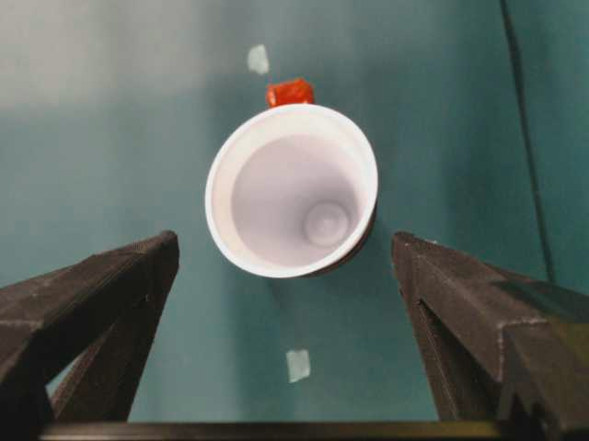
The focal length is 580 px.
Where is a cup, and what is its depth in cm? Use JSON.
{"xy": [293, 188], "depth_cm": 30.3}
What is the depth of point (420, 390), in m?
0.324
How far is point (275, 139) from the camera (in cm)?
27.2
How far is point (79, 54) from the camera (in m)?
0.343
